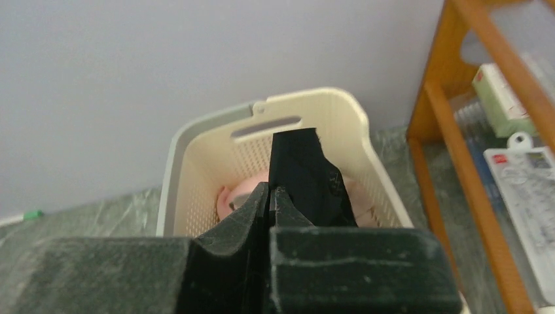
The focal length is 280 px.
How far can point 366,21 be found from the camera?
420 millimetres

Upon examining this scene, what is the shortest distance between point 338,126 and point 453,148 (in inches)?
6.22

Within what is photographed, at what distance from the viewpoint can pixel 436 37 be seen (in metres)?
0.381

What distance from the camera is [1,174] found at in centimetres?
51.0

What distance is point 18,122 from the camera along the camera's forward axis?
0.441m

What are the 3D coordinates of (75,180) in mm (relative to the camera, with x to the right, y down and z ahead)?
(-406, 48, 551)

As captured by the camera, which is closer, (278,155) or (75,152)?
(278,155)

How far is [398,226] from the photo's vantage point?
32.6cm

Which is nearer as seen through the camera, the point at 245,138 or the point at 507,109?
the point at 507,109

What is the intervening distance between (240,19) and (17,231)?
0.632m

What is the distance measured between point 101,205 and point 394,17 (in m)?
0.652

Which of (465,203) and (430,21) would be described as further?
(465,203)

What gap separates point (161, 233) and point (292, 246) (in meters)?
0.312

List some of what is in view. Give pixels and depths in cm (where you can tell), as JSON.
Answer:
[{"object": "black bra", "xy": [307, 173]}, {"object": "cream basket", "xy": [173, 170], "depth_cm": 36.5}]

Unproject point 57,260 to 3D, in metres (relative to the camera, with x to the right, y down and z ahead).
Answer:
(-0.026, 0.012, 0.032)

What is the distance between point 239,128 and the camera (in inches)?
16.98

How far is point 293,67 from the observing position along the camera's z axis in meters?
0.453

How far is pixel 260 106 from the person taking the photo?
41.6 centimetres
